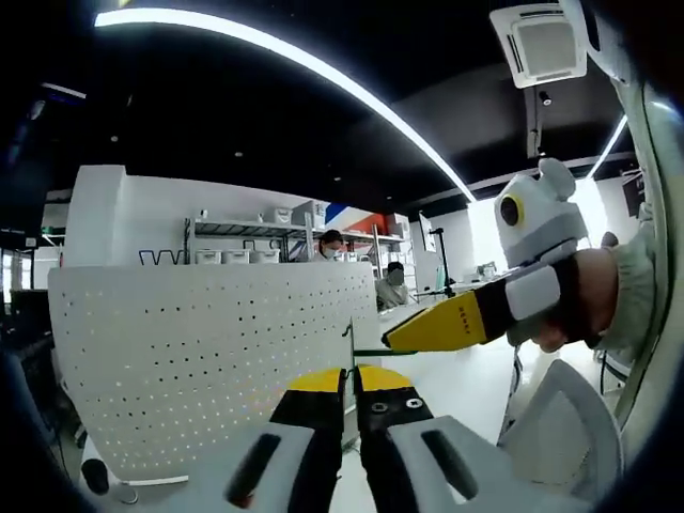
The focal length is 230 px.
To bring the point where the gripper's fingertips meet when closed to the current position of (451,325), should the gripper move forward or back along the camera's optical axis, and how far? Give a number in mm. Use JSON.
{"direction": "back", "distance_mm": 24}

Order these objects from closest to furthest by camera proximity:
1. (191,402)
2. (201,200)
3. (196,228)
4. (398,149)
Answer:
(191,402) < (196,228) < (201,200) < (398,149)

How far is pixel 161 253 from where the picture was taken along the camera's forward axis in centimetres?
197.2

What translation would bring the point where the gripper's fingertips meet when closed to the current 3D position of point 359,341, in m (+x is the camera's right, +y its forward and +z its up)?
(0.036, 0.405, -0.146)

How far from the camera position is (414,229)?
576.9cm

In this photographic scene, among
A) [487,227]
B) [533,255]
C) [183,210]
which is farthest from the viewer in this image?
[487,227]

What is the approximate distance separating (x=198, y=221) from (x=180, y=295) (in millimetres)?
2105

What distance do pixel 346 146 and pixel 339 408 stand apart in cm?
309.1

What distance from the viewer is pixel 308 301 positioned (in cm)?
43.7

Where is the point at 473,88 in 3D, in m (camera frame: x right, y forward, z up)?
(1.450, 1.681, 1.960)

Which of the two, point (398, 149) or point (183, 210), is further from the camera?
point (398, 149)

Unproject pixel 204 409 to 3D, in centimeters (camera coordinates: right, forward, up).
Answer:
(-22.2, 24.5, -23.3)

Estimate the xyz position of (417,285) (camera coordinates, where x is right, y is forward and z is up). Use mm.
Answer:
(1766, 5397, -611)

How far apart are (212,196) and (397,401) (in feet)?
10.38

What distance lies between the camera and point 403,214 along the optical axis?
5.74 metres

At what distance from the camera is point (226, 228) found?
7.637 ft

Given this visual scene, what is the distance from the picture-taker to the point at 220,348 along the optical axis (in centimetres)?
29.4

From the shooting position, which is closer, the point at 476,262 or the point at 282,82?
the point at 282,82

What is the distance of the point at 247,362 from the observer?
1.064 feet

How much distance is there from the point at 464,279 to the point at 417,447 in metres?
4.19

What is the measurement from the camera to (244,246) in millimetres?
2853

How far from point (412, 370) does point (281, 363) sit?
48.1 centimetres

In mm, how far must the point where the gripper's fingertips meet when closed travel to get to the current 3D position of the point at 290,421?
68

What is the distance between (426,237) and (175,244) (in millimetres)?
2797

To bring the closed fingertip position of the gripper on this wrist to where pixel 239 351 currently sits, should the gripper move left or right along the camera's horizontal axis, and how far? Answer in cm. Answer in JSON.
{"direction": "left", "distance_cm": 16.9}

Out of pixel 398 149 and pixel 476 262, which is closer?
pixel 398 149

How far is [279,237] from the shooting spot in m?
3.28
